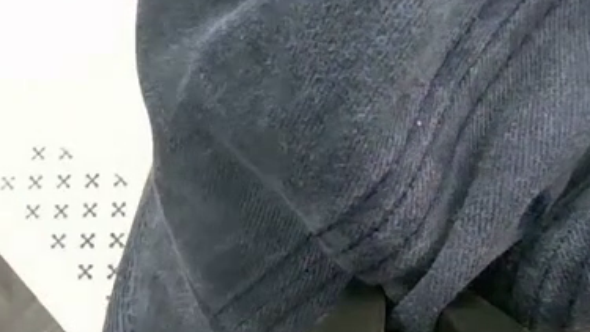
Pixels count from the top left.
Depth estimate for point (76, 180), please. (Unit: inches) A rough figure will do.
The depth is 8 in.
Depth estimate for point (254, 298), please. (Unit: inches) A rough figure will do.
The depth is 4 in.
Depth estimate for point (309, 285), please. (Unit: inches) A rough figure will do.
The depth is 4 in.
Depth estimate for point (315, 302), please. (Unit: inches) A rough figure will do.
The depth is 4 in.
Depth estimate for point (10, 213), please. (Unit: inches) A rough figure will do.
The depth is 9 in.
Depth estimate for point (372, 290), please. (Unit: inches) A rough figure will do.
The depth is 4 in.
